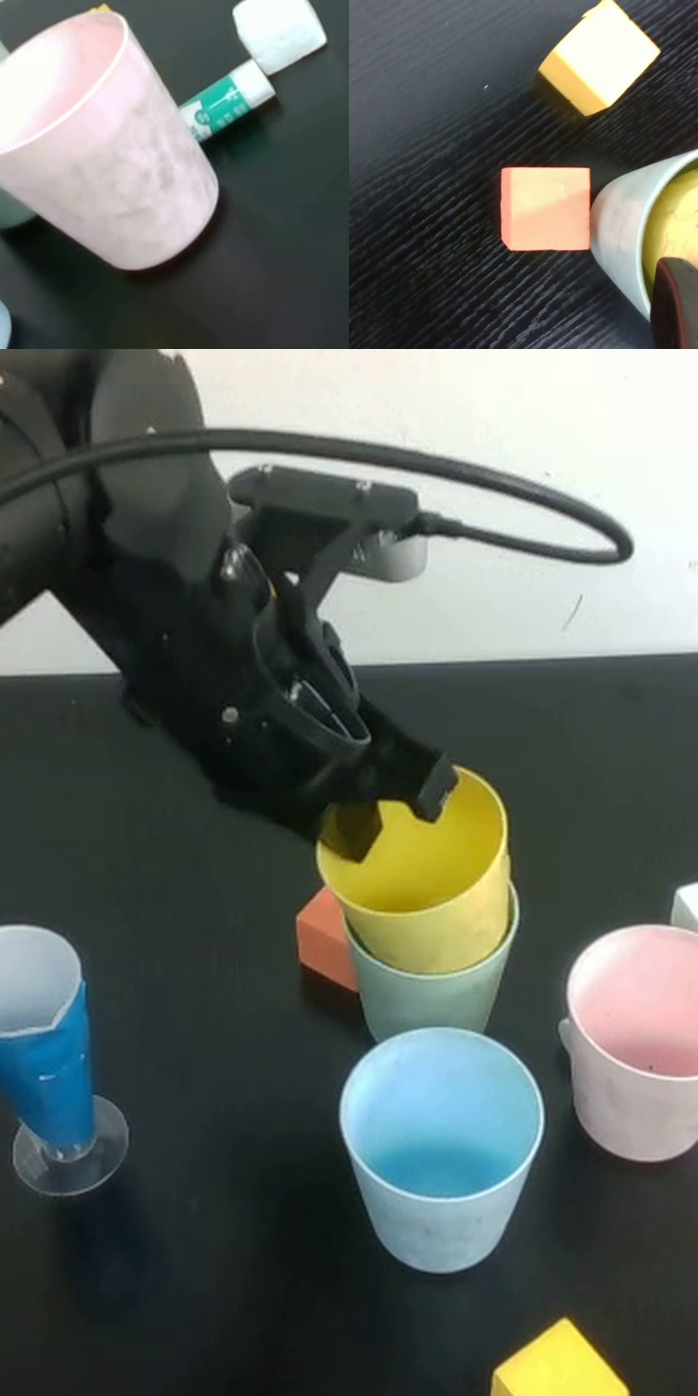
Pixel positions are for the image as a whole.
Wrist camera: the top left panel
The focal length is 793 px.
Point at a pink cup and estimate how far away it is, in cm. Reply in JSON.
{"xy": [94, 149], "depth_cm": 24.7}
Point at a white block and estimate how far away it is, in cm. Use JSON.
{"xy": [278, 23], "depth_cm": 33.8}
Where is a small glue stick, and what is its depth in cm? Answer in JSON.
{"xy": [222, 100], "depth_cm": 32.5}
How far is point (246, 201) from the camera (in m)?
0.29
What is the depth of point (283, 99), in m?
0.33
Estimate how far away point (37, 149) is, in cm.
23.9
